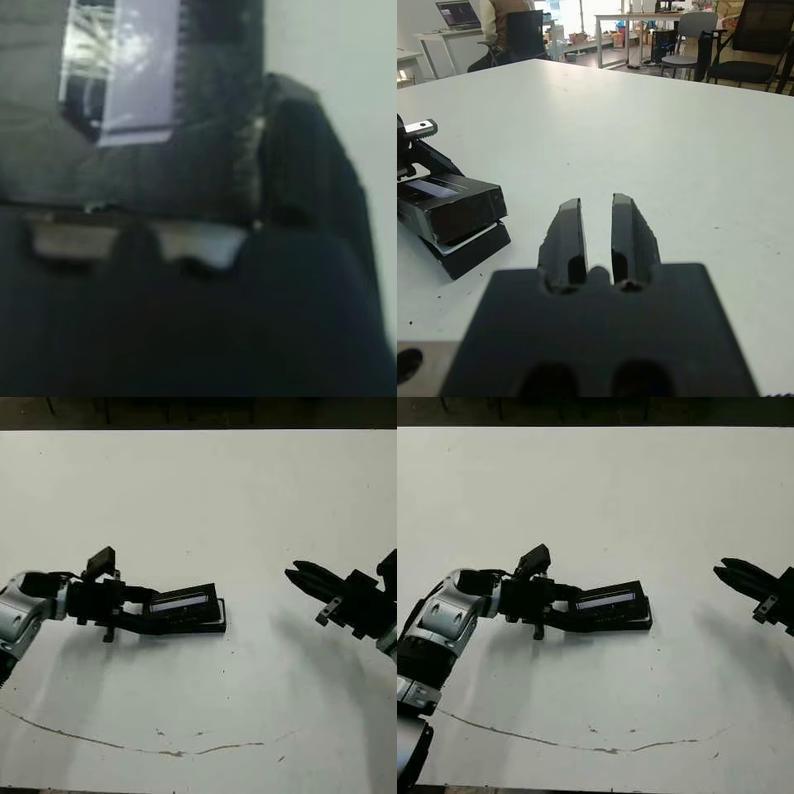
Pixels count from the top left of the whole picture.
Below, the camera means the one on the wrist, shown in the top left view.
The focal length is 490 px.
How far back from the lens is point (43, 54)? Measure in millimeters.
about 92 mm
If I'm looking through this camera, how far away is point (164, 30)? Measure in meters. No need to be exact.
about 0.10 m
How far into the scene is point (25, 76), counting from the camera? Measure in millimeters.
about 90 mm
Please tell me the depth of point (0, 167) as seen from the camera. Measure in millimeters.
about 85 mm
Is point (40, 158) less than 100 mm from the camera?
yes
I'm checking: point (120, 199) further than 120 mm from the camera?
no
